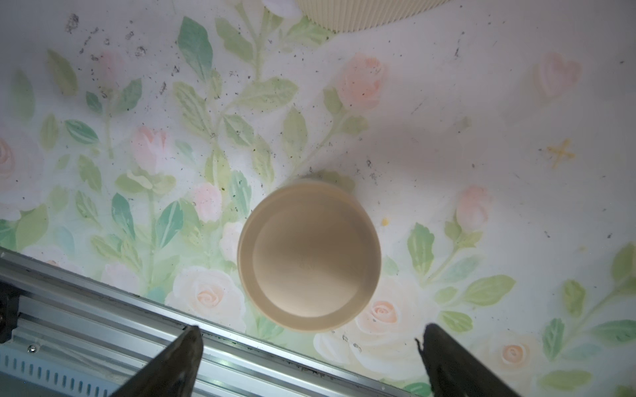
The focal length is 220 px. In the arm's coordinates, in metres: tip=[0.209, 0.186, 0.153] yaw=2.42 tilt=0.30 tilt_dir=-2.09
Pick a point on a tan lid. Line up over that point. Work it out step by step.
Tan lid: pixel (310, 258)
Going straight down, the gripper lands at: (317, 287)
Offset right in the image ≈ -0.005 m
Offset up in the image ≈ 0.017 m
Image right, in the arm's axes = (cos(yaw), sin(yaw)) = (cos(2.42), sin(2.42)) = (-0.751, 0.661)
Image up, in the arm's axes = (-sin(yaw), cos(yaw)) = (-0.661, -0.751)
Move = offset right × image right + offset up × image up = -0.005 × (-0.751, 0.661) + 0.017 × (-0.661, -0.751) = (-0.007, -0.016) m
Goal = tip + move = (0.209, 0.186) + (-0.007, -0.016) = (0.202, 0.170) m
Distance to move = √((-0.007)² + (-0.016)²) = 0.017 m
Lined up to begin with (within 0.02 m)? 0.017 < 0.02, so yes
